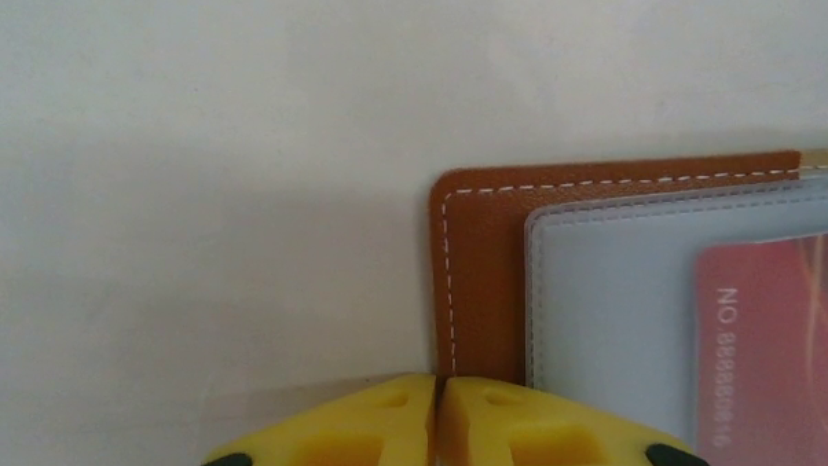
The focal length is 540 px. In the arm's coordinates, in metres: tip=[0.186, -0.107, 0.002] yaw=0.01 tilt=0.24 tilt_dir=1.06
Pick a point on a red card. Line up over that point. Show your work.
Red card: at (787, 316)
Spot straight below the gripper: (449, 392)
Error right in the picture ≈ 0.054 m
Error up in the picture ≈ 0.015 m
Picture right, in the arm's axes = (cos(yaw), sin(yaw)) = (cos(0.01), sin(0.01)) = (1.000, 0.010)
Picture up, in the arm's axes = (-sin(yaw), cos(yaw)) = (-0.010, 1.000)
Move = error right * picture right + error up * picture up = 0.054 * (1.000, 0.010) + 0.015 * (-0.010, 1.000) = (0.054, 0.016) m
Goal = tip + move = (0.186, -0.107) + (0.054, 0.016) = (0.240, -0.091) m
Distance to move = sqrt(0.054^2 + 0.016^2) = 0.056 m
Lined up already (within 0.02 m)? 0.056 >= 0.02, so no
